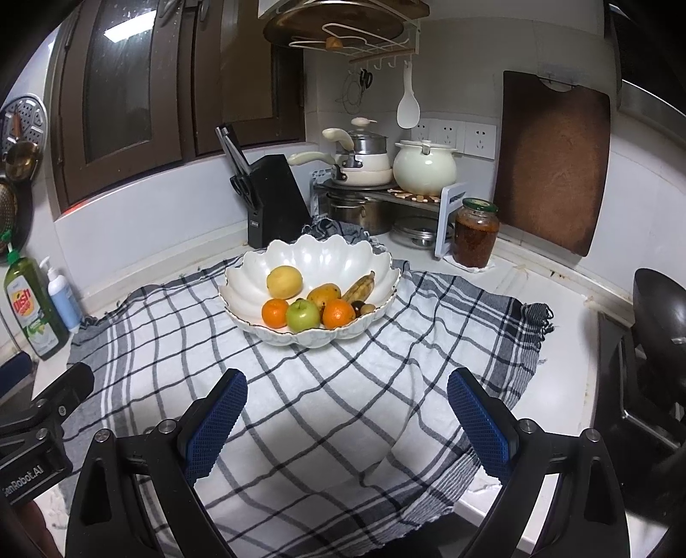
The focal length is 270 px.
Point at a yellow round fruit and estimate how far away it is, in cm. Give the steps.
Position in the image: (284, 281)
Edge pixels: (266, 282), (302, 282)
Apparent size = 302 - 266 = 36 px
True size: about 6.1 cm
Depth = focal length * true size / apparent size = 270 * 6.1 / 36 = 45.8 cm
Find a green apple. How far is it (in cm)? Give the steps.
Position in the image: (303, 314)
Edge pixels: (286, 318), (319, 310)
Apparent size = sqrt((319 - 286)^2 + (318 - 310)^2) = 34 px
True size: about 4.7 cm
Depth = focal length * true size / apparent size = 270 * 4.7 / 34 = 37.3 cm
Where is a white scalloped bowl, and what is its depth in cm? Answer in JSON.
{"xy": [317, 253], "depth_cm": 51.8}
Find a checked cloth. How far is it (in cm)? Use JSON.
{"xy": [300, 407], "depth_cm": 28.2}
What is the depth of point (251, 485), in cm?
19.9
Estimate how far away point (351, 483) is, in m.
0.21
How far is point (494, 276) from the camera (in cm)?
52.9
